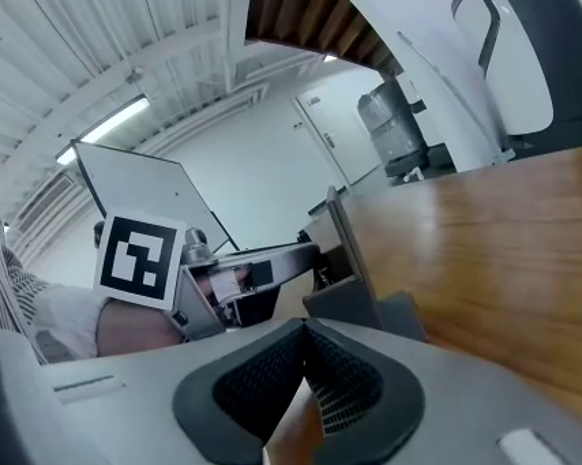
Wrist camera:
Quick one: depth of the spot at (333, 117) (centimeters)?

346 centimeters

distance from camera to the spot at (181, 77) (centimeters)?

198 centimeters

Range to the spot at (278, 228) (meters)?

3.35 meters

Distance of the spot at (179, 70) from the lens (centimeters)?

186 centimeters

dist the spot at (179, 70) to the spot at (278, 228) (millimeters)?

2615 millimeters

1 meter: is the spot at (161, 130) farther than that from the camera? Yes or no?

yes

